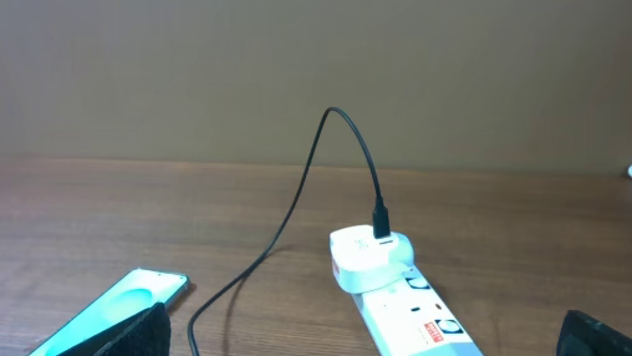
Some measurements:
**Please check if the fingers are aligned to the white plug at pixel <372, 260> within 5 cm.**
no

**45 cm forward along the gripper axis — would that still leave it short of the white plug at pixel <372, 260>?**
no

**Distance from the jaw tips to the phone at pixel <146, 288> along the approach axis? Reply in plain English.**
Only counting the approach direction, the phone at pixel <146, 288> is forward of the fingertip plane by 23.0 cm.

**My fingers vs the phone at pixel <146, 288>: how far apart, left to right? Reply in plain English.**
Centering the tool tip on the phone at pixel <146, 288> calls for a sideways translation of 20.8 cm to the left.

